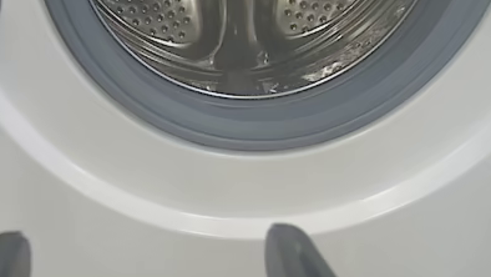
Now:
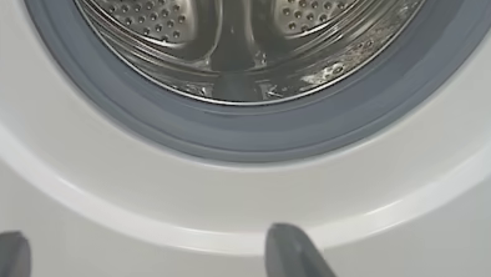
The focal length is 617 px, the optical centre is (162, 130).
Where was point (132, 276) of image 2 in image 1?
[142, 260]
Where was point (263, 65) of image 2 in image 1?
[265, 64]
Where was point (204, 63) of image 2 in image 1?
[209, 62]
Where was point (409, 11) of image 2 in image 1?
[402, 8]
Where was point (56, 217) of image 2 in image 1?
[69, 202]
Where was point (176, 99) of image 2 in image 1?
[183, 92]
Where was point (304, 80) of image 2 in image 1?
[305, 78]
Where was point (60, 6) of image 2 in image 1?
[77, 3]
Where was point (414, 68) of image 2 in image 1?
[407, 61]
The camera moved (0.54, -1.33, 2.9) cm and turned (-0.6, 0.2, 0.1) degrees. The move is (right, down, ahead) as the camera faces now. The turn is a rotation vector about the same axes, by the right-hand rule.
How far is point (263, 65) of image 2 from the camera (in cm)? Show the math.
Match in image 1: (265, 64)
Lens distortion: small
Without the rotation = (265, 64) rotated by (0.6, -0.2, -0.1) degrees = (263, 57)
Disparity in y = 57 − 65 = -8 px, too small to triangulate
Depth ≈ 46.1 cm
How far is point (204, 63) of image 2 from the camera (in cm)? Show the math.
Match in image 1: (209, 62)
Lens distortion: small
Without the rotation = (209, 62) rotated by (0.6, -0.2, -0.1) degrees = (207, 55)
Disparity in y = 55 − 63 = -8 px, too small to triangulate
Depth ≈ 46.0 cm
